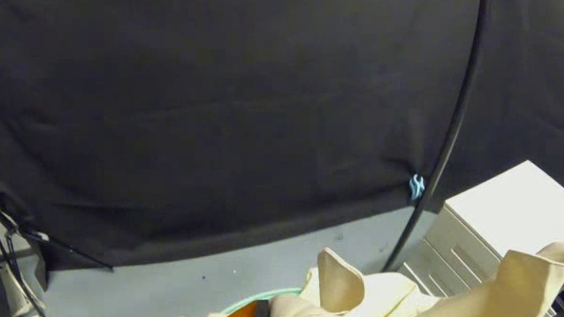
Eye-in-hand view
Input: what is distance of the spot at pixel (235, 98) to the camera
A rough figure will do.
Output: Somewhere near 73 cm.
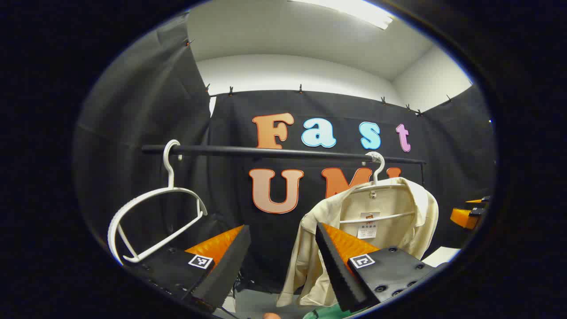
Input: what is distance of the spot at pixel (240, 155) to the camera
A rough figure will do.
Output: Somewhere near 21 cm.
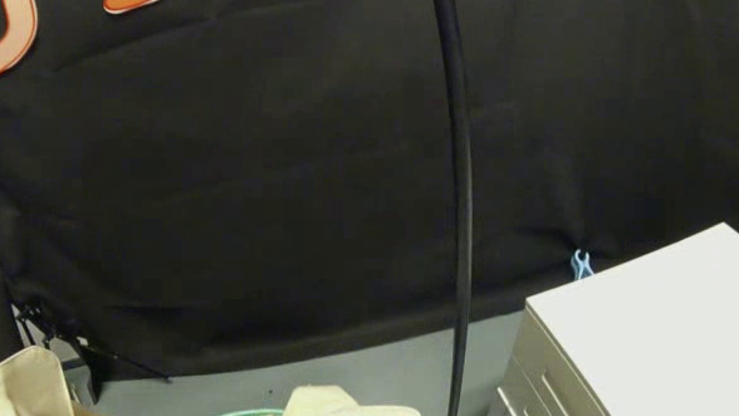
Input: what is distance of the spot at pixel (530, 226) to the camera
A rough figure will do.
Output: Somewhere near 108 cm.
